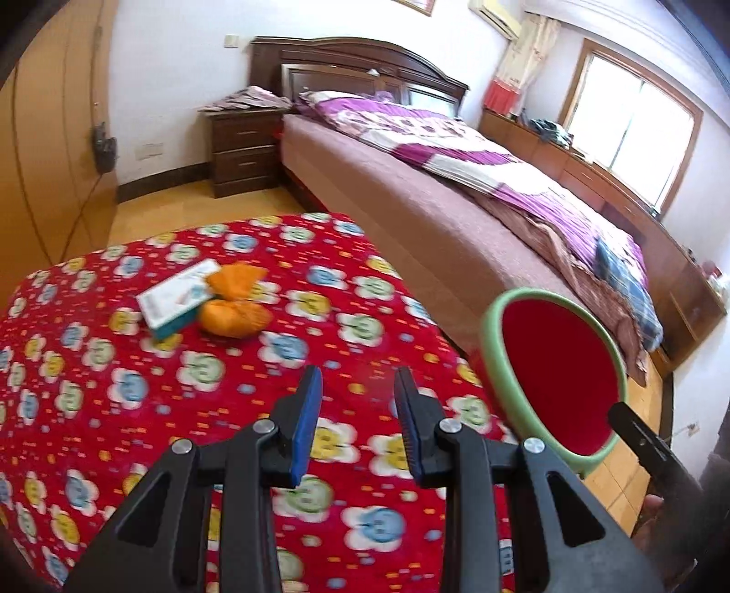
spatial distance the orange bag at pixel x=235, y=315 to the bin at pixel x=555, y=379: 17.8 inches
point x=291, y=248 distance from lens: 12.5 inches
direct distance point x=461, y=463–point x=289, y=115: 67.9 inches
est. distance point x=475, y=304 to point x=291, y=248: 21.8 inches
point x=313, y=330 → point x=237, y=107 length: 59.8 inches
